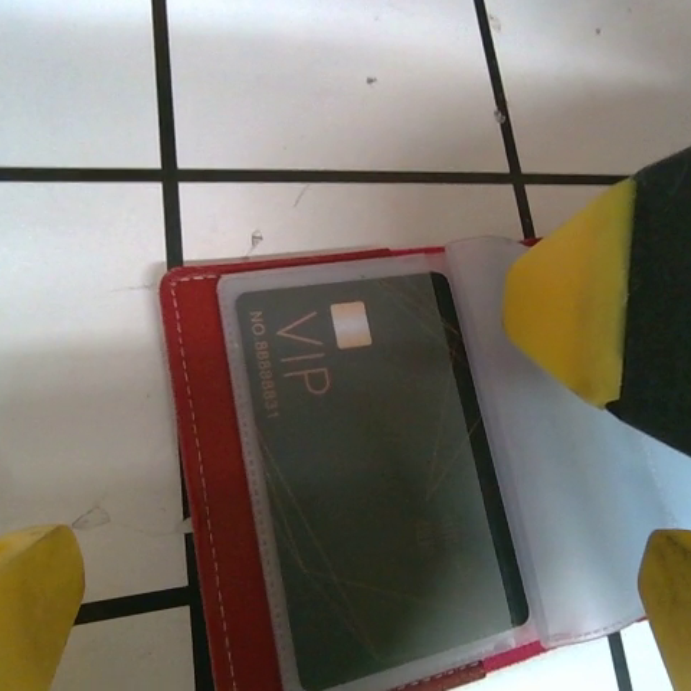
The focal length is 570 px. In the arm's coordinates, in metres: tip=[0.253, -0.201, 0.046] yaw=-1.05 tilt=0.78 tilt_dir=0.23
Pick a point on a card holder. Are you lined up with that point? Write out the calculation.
Card holder: pixel (205, 490)
Going straight down, the gripper lands at: (322, 545)
Error right in the picture ≈ -0.024 m
Error up in the picture ≈ 0.012 m
Picture right, in the arm's axes = (cos(yaw), sin(yaw)) = (cos(-1.05), sin(-1.05)) = (0.498, -0.867)
Picture up, in the arm's axes = (-sin(yaw), cos(yaw)) = (0.867, 0.498)
Move = error right · picture right + error up · picture up = -0.024 · (0.498, -0.867) + 0.012 · (0.867, 0.498) = (-0.002, 0.027) m
Goal = tip + move = (0.253, -0.201) + (-0.002, 0.027) = (0.251, -0.174) m
Distance to move = √((-0.002)² + 0.027²) = 0.027 m
Lined up (within 0.02 m)? 0.027 ≥ 0.02, so no
